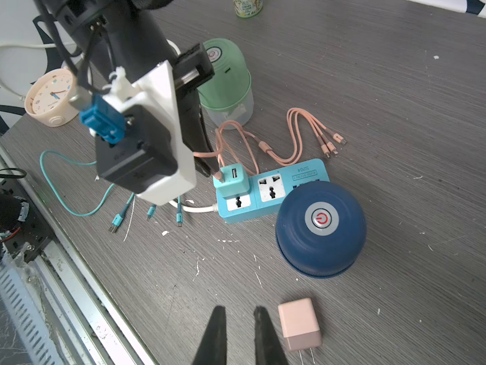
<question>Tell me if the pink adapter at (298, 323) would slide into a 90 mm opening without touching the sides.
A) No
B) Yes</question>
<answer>B</answer>
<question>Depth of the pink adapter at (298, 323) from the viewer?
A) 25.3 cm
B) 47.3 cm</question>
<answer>A</answer>
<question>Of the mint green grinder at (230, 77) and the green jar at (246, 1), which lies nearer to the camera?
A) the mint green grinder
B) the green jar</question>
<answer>A</answer>
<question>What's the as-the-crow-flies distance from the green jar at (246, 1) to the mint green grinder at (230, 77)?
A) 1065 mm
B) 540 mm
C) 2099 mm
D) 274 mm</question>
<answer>D</answer>
